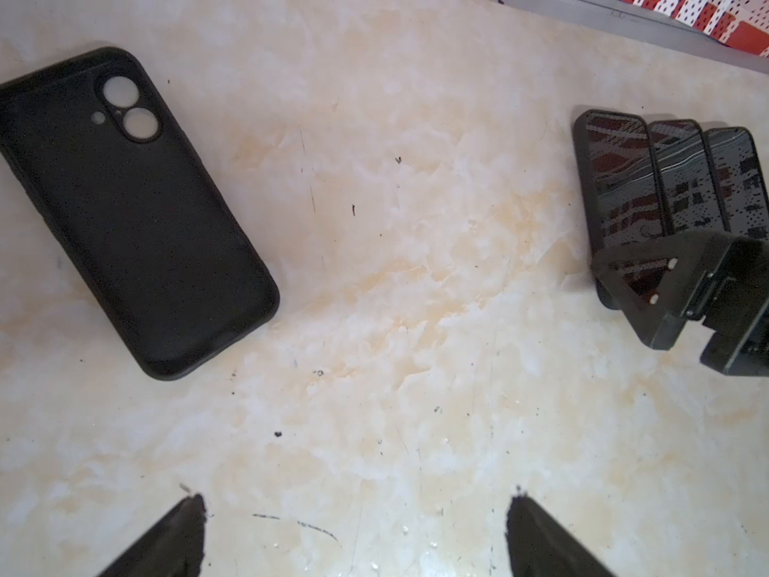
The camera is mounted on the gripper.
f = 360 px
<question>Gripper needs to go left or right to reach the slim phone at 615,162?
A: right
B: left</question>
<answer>A</answer>
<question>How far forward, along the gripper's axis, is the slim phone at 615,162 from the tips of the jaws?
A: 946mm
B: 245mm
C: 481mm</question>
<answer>B</answer>
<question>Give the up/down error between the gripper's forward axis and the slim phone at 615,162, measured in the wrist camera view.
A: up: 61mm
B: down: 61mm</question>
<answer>A</answer>
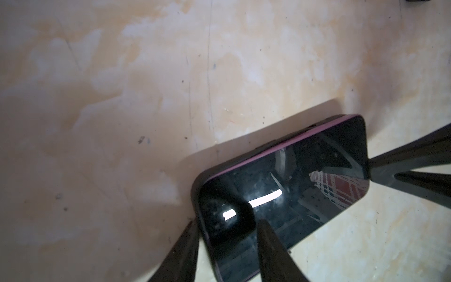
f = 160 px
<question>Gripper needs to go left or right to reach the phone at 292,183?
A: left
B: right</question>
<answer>B</answer>
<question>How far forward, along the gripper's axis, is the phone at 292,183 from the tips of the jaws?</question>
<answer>21mm.</answer>
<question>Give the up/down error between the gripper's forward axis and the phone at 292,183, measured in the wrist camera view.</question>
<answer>Up: 15mm.</answer>
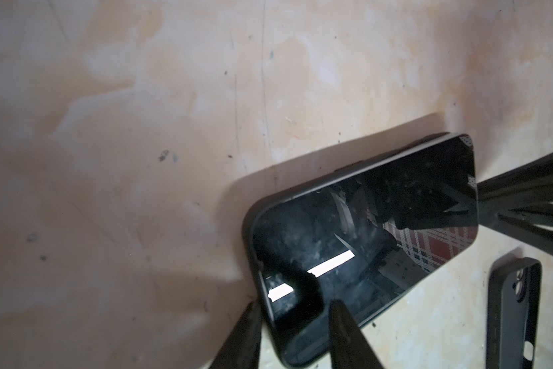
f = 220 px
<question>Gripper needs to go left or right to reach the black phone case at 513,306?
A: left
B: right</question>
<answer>B</answer>
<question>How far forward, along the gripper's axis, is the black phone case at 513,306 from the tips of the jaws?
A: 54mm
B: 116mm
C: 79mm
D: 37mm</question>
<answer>C</answer>
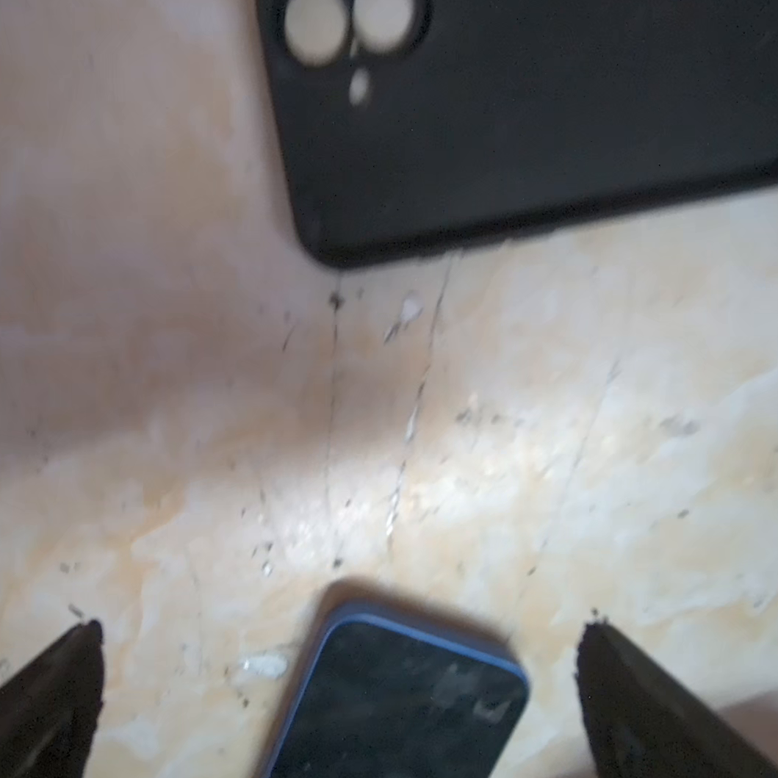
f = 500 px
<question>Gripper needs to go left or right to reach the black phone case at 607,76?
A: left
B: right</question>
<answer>B</answer>
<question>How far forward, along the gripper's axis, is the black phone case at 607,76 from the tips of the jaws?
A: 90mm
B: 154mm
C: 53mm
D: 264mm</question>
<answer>A</answer>
